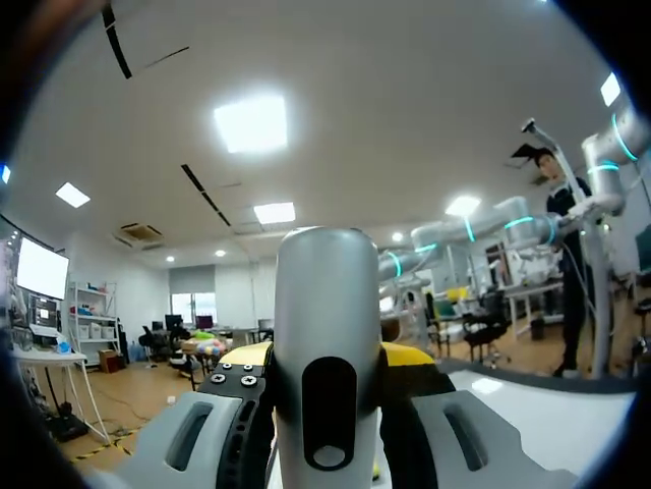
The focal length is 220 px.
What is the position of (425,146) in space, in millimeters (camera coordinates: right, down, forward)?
(1123, -1251, 2154)

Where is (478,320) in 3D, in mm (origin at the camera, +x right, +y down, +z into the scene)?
(1524, 704, 1763)

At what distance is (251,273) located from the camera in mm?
4841

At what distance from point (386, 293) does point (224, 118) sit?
1954mm

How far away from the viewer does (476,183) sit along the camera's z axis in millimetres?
3004

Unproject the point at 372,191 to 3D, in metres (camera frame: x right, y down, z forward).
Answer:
(0.624, -0.905, 3.072)

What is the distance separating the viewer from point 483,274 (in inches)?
166.19

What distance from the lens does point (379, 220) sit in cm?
413.1

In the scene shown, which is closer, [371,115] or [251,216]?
[371,115]

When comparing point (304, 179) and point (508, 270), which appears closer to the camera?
point (304, 179)

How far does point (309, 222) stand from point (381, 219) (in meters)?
1.41

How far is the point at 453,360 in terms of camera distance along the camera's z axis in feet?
2.32

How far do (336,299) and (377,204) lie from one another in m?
3.61

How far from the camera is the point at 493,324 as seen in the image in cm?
198.0

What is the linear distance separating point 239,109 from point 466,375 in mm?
2092

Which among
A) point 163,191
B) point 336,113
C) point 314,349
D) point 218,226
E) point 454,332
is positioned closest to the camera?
point 314,349

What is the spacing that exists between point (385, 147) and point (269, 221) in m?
2.24

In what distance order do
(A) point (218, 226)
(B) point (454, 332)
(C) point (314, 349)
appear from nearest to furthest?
(C) point (314, 349)
(B) point (454, 332)
(A) point (218, 226)

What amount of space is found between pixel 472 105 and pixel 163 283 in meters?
6.88

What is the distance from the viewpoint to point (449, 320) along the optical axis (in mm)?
2045

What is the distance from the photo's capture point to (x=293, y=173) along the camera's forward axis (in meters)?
2.44

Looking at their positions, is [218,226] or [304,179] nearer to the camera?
[304,179]

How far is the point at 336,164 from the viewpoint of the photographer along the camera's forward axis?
2.40 m
